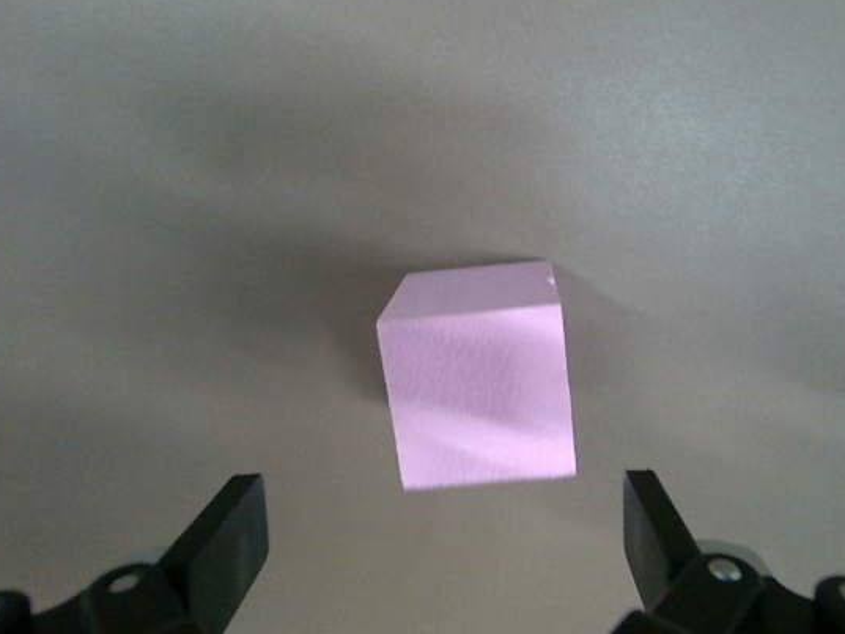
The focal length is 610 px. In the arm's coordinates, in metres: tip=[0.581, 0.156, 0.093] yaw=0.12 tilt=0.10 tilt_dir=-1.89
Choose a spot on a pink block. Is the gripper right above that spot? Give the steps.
Pink block: at (474, 373)
Spot straight below the gripper: (455, 428)
Gap right in the image ≈ 0.006 m
Gap up in the image ≈ 0.018 m
Image right, in the arm's axes = (cos(yaw), sin(yaw)) = (cos(0.12), sin(0.12)) = (0.993, 0.120)
Image up, in the arm's axes = (-sin(yaw), cos(yaw)) = (-0.120, 0.993)
Move = gap right × image right + gap up × image up = 0.006 × (0.993, 0.120) + 0.018 × (-0.120, 0.993) = (0.004, 0.019) m
Target = tip + move = (0.581, 0.156) + (0.004, 0.019) = (0.585, 0.175) m
Length of the move = √(0.004² + 0.019²) = 0.019 m
Lined up (within 0.02 m)? 0.019 < 0.02, so yes
